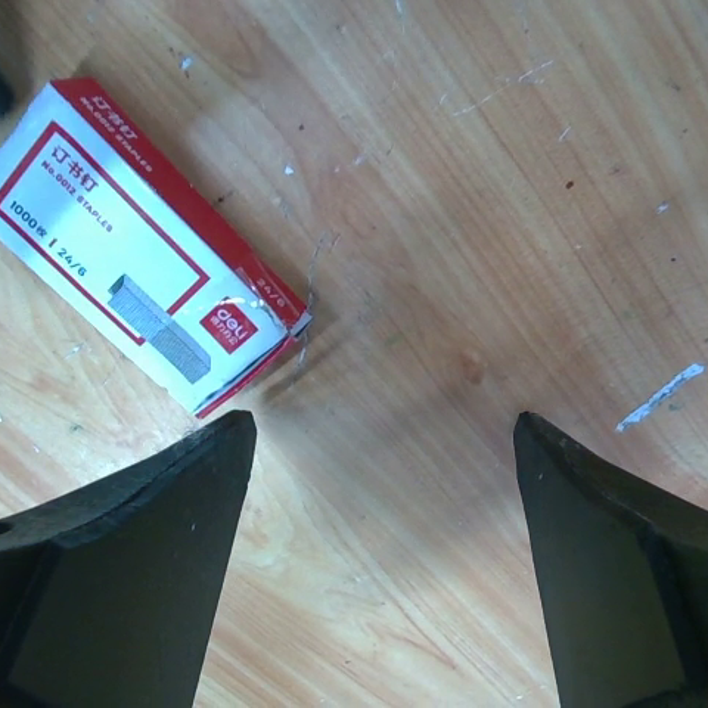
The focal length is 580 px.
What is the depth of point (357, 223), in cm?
13.1
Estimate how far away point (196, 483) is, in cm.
11.0
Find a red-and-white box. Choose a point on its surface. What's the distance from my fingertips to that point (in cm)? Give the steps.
Where the fingertips would meet: pixel (382, 425), depth: about 14.9 cm
Red-and-white box: pixel (78, 192), depth: about 11.9 cm
Ahead = object depth - fingertip depth = 11.9 - 14.9 = -3.0 cm
Right of the fingertips: about -6.2 cm
Down from the fingertips: about -5.3 cm
Straight-line distance = sqrt(ahead^2 + right^2 + down^2) = sqrt((-3.0)^2 + (-6.2)^2 + (-5.3)^2) = 8.7 cm
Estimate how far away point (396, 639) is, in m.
0.20
